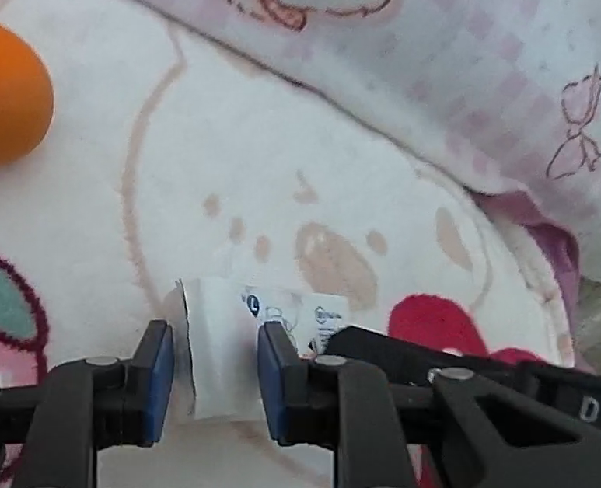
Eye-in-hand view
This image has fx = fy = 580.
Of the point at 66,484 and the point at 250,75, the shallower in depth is the point at 66,484.
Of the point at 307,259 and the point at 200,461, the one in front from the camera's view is the point at 200,461.
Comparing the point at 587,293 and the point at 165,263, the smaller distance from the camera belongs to the point at 165,263.
